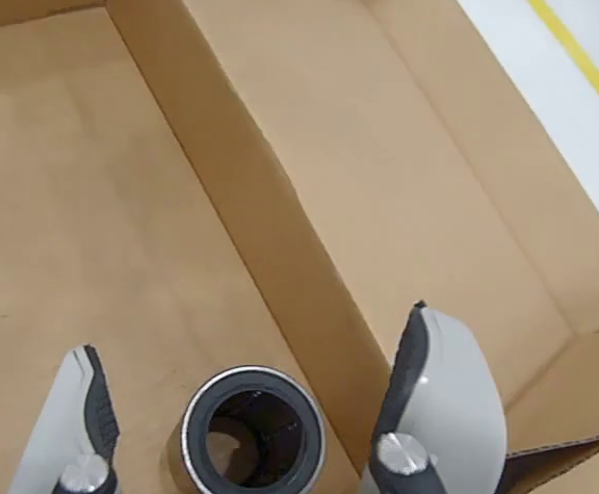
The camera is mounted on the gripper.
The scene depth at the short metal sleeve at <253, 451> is two hundred fourteen millimetres.
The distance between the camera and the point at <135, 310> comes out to two hundred thirty-eight millimetres.
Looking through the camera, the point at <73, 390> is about ninety-five millimetres away.
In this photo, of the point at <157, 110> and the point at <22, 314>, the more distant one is the point at <157, 110>.
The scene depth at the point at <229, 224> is two hundred sixty-eight millimetres.
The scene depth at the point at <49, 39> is two hundred ninety-one millimetres.
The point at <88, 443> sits eighty-seven millimetres from the camera.
